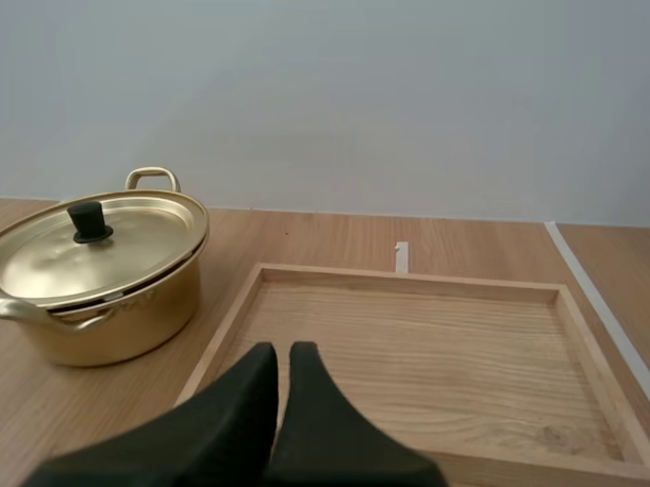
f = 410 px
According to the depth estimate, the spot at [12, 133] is 0.526 metres from the camera.
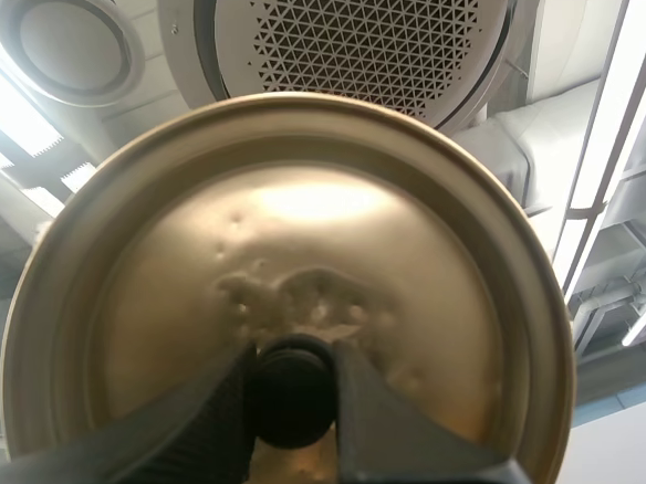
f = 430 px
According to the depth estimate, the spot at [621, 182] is 1.809 metres from the camera.
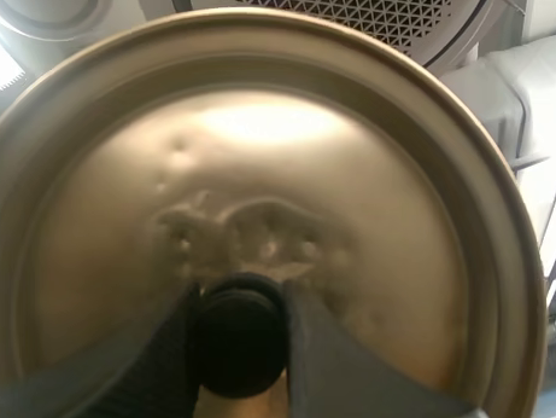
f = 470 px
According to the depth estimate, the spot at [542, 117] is 1.636 metres from the camera.
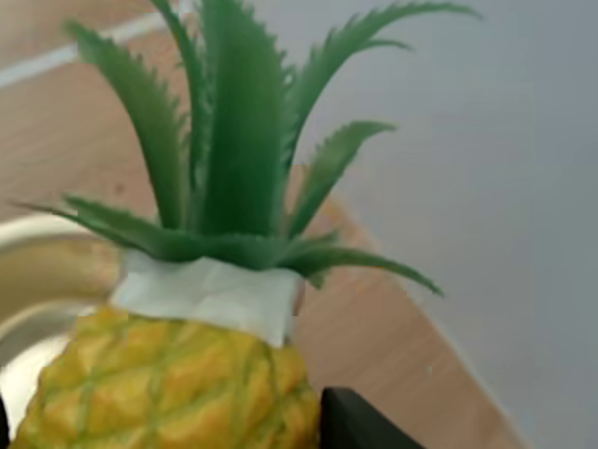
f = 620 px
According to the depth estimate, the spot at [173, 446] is 0.083 metres from the camera.
